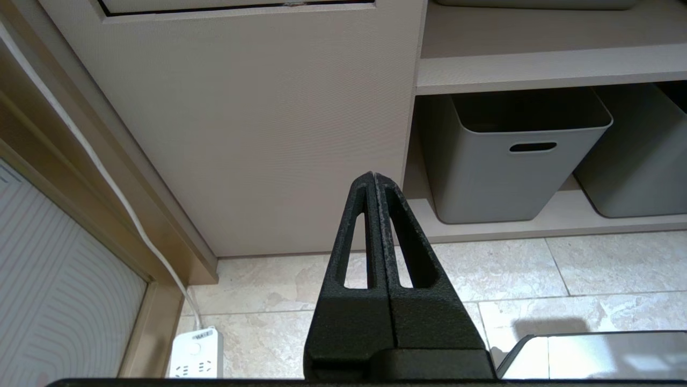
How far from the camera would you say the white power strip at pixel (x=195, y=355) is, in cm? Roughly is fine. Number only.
68
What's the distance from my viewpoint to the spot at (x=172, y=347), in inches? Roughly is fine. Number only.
28
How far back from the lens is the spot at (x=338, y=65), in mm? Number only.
436
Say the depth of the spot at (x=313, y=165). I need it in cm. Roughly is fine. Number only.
58
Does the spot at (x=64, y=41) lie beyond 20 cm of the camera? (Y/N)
Y
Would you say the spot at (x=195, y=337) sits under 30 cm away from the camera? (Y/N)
N
